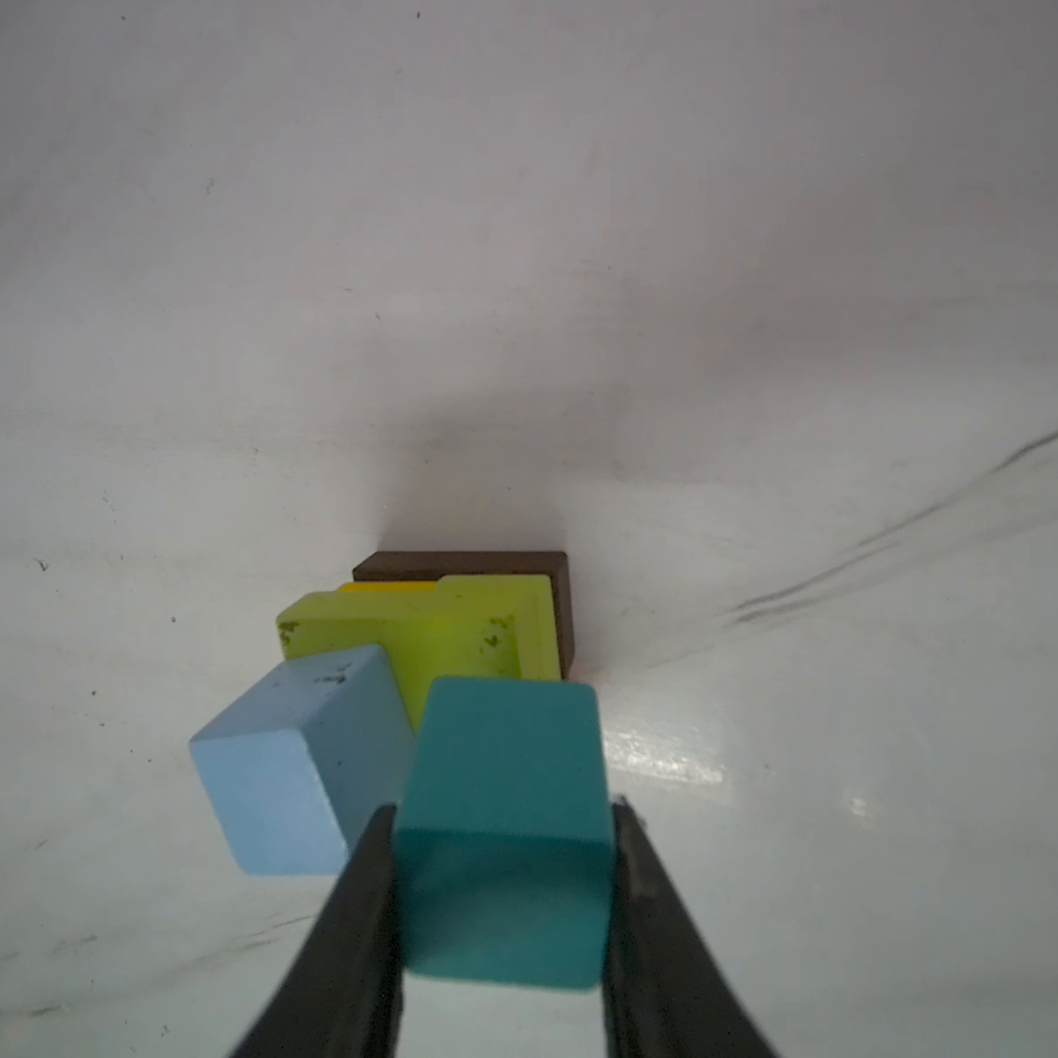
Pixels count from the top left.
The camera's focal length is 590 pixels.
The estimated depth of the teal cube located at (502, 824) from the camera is 0.079 metres.
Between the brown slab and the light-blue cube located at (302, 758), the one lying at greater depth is the brown slab.
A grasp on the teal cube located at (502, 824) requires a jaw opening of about 0.029 metres.
